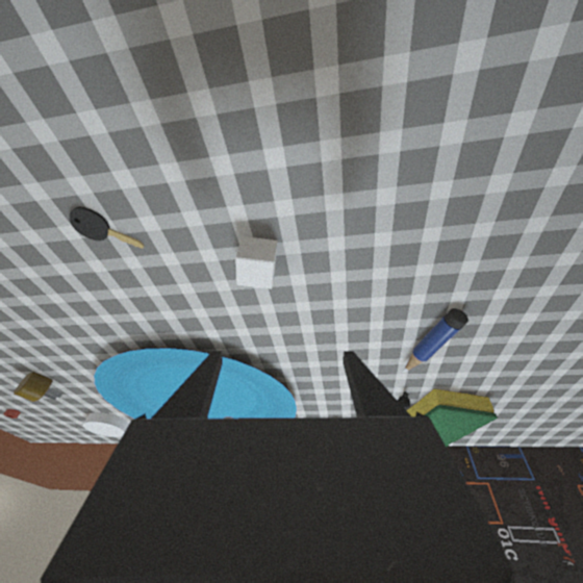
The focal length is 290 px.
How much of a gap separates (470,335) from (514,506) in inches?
25.64

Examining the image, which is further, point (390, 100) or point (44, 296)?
point (44, 296)

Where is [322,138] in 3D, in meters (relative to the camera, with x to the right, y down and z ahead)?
(0.016, -0.078, 0.150)

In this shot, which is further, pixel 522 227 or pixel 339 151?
pixel 522 227

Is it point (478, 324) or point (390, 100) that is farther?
point (478, 324)

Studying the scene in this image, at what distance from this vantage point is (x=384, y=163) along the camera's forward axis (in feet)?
0.515

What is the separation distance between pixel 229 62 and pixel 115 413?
47.4cm

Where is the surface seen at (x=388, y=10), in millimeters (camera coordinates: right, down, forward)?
(38, -111, 116)

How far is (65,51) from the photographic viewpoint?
130 mm

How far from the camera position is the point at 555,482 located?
0.647 meters

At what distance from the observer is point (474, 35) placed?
11.9 centimetres

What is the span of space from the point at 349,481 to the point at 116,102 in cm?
18.6

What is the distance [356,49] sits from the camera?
0.408ft

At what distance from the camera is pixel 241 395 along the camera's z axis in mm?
355

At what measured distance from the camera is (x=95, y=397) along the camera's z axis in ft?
1.290

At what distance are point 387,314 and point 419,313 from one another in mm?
25

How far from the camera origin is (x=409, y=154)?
6.03 inches
